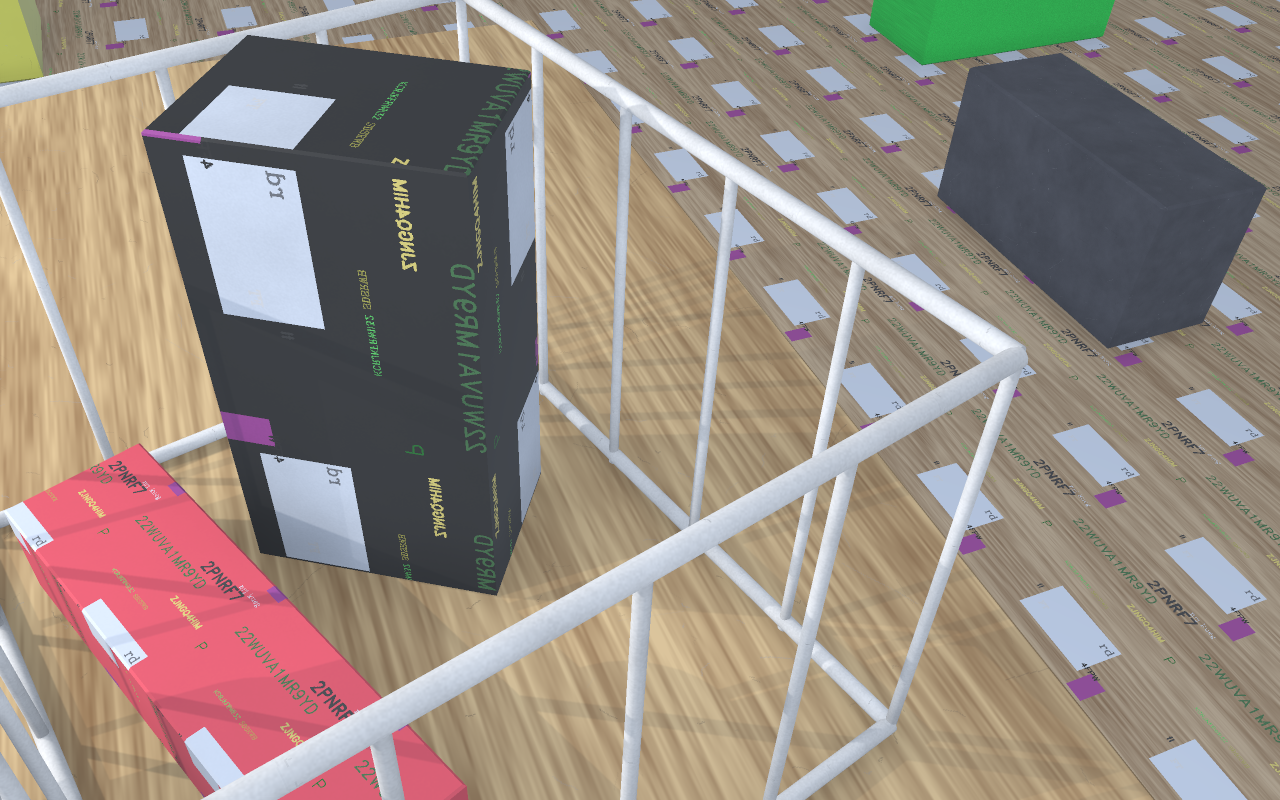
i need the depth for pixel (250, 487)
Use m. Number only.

0.388

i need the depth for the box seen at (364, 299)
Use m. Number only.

0.321

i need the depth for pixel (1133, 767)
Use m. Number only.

1.129

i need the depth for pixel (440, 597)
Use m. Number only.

0.401

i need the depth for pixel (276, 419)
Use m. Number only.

0.362

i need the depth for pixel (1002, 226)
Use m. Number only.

1.792

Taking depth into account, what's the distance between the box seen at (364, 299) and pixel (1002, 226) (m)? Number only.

1.632

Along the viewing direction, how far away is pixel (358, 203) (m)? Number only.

0.299

